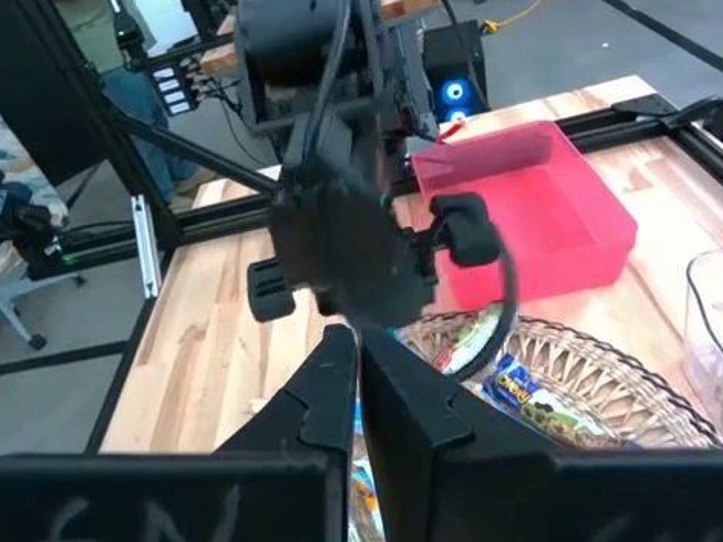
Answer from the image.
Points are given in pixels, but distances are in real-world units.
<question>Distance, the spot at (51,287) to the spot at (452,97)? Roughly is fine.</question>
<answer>2.1 meters</answer>
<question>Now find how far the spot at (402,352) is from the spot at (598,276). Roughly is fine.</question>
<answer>0.5 meters</answer>
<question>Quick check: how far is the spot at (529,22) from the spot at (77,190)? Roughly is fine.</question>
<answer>3.3 meters</answer>
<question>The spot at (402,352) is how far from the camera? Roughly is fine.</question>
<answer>0.1 meters</answer>
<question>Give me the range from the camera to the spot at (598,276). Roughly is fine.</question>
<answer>0.5 meters</answer>
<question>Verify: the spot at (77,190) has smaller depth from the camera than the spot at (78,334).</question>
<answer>Nope</answer>
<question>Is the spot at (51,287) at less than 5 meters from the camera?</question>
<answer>Yep</answer>
